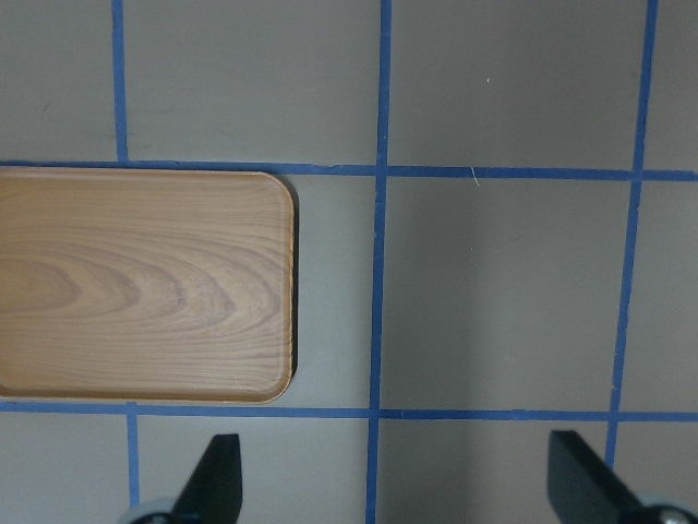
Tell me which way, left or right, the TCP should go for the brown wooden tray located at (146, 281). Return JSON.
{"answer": "left"}

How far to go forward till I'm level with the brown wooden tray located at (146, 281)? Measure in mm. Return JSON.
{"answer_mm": 329}

